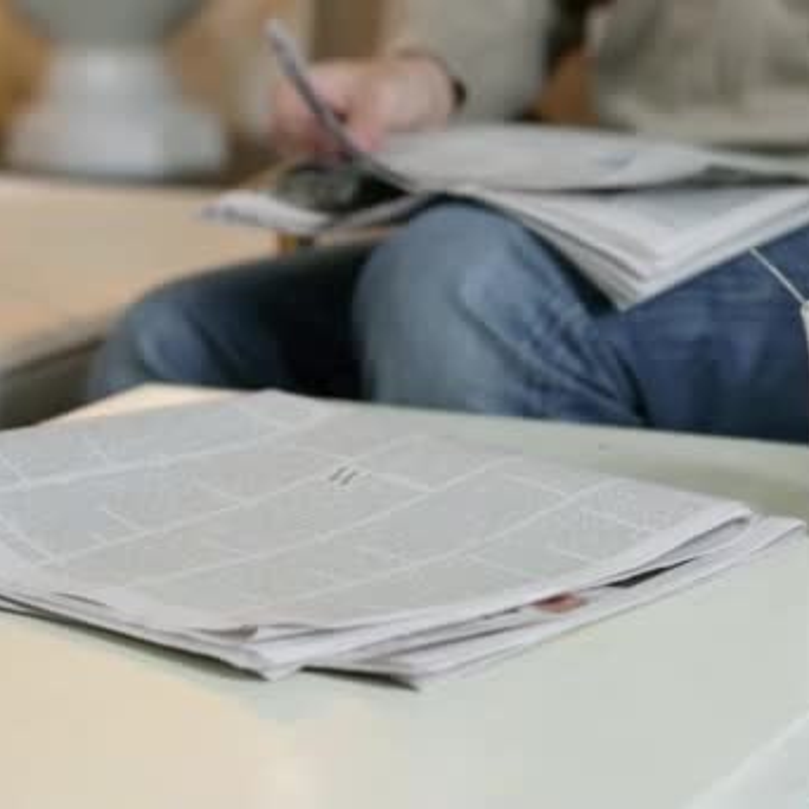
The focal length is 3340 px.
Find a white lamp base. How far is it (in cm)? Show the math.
Position in the image: (114, 119)
Edges: (24, 109), (223, 131)
Size in the image = sqrt((223 - 24)**2 + (131 - 109)**2) = 200 px
True size ~ 17.6 cm
Depth = focal length * true size / size in the image = 3340 * 17.6 / 200 = 293.9 cm
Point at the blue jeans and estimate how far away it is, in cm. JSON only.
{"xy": [540, 325], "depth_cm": 178.7}
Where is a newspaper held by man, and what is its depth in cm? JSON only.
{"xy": [552, 190], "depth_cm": 179.9}
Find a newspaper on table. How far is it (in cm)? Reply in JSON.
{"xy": [285, 535], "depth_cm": 147.8}
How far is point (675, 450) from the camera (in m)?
1.64
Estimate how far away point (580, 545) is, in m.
1.46
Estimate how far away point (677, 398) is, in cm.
182.1
